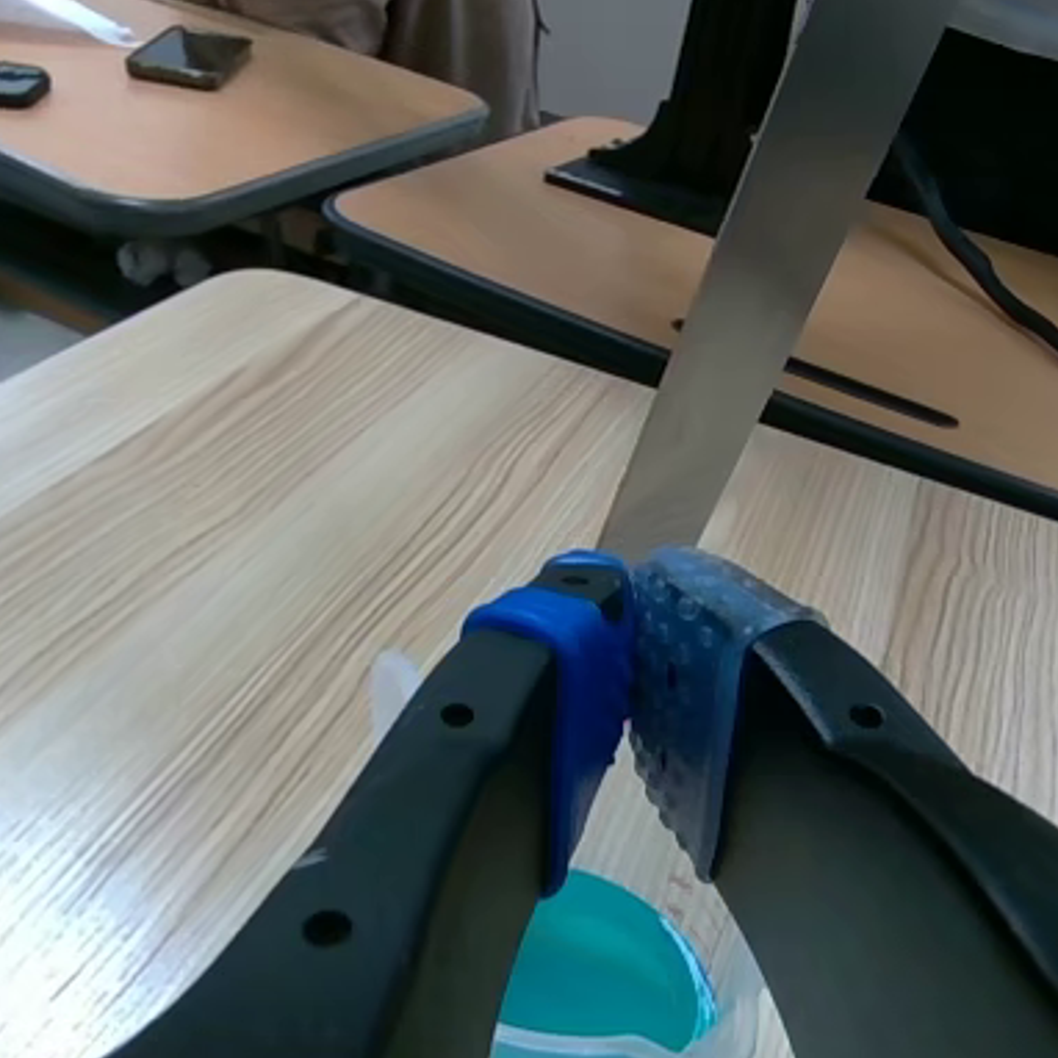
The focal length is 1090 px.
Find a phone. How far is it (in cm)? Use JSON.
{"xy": [189, 56], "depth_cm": 94.3}
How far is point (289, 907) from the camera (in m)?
0.069
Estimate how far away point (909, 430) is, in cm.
60.0
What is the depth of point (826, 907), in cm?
8.8
